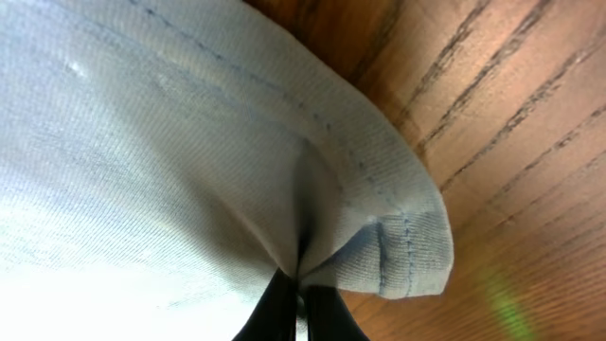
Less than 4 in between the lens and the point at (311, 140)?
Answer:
Yep
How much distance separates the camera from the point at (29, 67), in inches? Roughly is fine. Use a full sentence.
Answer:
The distance from the camera to the point at (29, 67) is 2 in.
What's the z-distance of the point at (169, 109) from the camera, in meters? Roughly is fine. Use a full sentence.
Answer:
The range from the camera to the point at (169, 109) is 0.06 m.
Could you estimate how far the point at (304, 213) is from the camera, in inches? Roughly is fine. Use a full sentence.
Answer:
The range from the camera to the point at (304, 213) is 3 in.
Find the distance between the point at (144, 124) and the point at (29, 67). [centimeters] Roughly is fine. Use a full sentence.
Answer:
Measured point to point, the point at (144, 124) and the point at (29, 67) are 2 cm apart.
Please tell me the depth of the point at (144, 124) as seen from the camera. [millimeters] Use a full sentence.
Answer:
In this image, the depth of the point at (144, 124) is roughly 63 mm.
